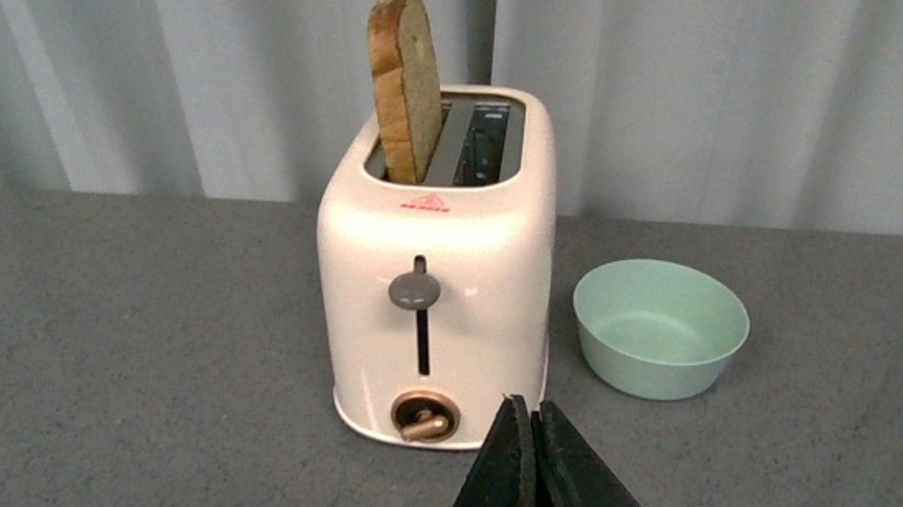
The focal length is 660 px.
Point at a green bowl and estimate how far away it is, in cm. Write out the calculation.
Location: (661, 328)
Opposite edges: (579, 330), (748, 330)
Size in the image = 748 - 579 = 169 px
True size ≈ 11.8 cm
Distance from the camera = focal length * true size / size in the image = 660 * 11.8 / 169 = 46.1 cm
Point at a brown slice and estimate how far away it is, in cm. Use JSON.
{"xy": [397, 23], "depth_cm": 34.7}
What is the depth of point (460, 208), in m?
0.324
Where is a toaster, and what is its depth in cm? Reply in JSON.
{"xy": [435, 267], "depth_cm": 31.5}
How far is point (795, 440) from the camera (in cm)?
41.8
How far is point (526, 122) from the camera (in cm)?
42.9
